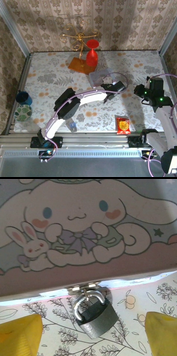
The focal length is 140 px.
The gripper tips — how far from the padlock near x=96, y=318?
2.1 centimeters

